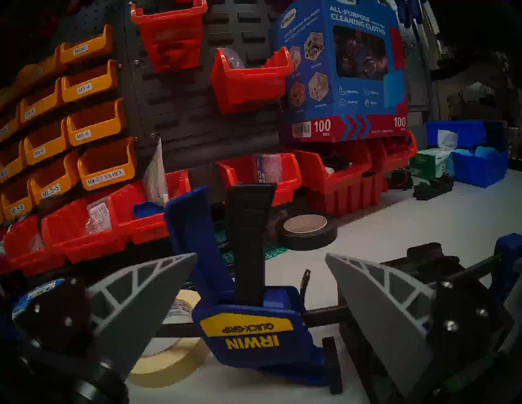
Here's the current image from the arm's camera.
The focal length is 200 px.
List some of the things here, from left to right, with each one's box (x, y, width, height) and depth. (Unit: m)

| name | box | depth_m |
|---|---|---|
| red plastic bin | [41, 190, 85, 73] | 0.245 |
| yellow plastic bin | [62, 59, 55, 43] | 0.259 |
| yellow plastic bin | [67, 99, 59, 47] | 0.321 |
| yellow plastic bin | [78, 137, 58, 54] | 0.334 |
| red plastic bin | [108, 170, 83, 74] | 0.239 |
| beige masking tape roll | [128, 290, 82, 98] | 0.140 |
| red plastic bin | [131, 0, 77, 72] | 0.237 |
| red plastic bin | [210, 47, 84, 67] | 0.277 |
| red plastic bin | [216, 153, 86, 53] | 0.408 |
| black tape roll | [276, 213, 62, 38] | 0.325 |

